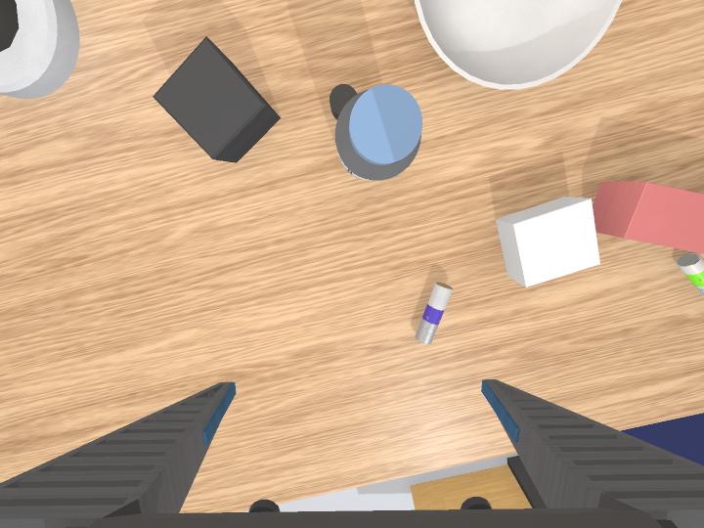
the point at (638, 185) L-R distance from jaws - 18.9 cm to the right
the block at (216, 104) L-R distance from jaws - 7.9 cm to the left
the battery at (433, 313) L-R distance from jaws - 6.4 cm to the right
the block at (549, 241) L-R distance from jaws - 13.8 cm to the right
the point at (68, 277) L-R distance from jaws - 22.7 cm to the left
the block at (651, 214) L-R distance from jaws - 19.7 cm to the right
